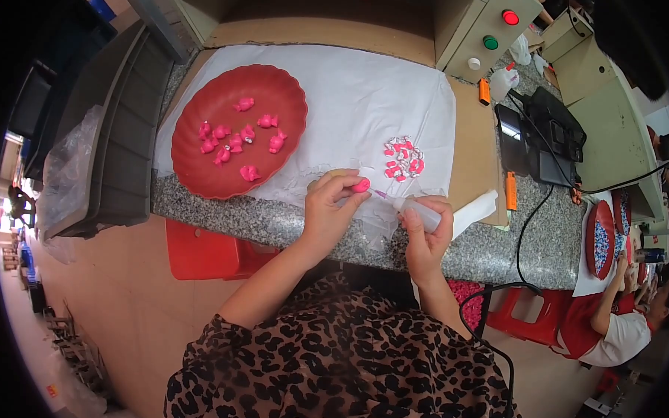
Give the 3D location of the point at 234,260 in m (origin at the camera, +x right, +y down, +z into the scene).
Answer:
(-0.293, 0.146, 0.607)

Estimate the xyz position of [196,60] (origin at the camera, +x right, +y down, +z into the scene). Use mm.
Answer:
(-353, -384, 410)

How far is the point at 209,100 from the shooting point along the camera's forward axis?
0.364 m

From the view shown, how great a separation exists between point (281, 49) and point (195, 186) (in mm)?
326

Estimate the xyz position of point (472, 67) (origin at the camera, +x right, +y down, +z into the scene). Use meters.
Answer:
(0.269, -0.291, 0.328)

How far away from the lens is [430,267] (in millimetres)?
269

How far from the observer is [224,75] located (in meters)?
0.351

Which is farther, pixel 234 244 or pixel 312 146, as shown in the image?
pixel 234 244

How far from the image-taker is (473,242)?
0.349 metres

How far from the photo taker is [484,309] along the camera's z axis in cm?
94.4

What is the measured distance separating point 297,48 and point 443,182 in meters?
0.393

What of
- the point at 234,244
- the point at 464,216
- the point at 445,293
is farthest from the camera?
the point at 234,244

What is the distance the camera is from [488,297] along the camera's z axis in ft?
3.144

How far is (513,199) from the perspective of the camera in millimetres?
347

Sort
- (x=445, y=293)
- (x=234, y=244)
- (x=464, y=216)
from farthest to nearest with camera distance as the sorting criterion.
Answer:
(x=234, y=244) > (x=464, y=216) > (x=445, y=293)

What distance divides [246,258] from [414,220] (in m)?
0.548

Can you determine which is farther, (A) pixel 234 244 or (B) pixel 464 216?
(A) pixel 234 244

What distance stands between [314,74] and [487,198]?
38.9cm

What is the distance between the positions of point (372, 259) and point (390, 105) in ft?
0.876

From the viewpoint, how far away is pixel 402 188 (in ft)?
1.141

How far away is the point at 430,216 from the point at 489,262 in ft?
0.695

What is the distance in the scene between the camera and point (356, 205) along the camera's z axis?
0.312 m

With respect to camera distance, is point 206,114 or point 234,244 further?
point 234,244
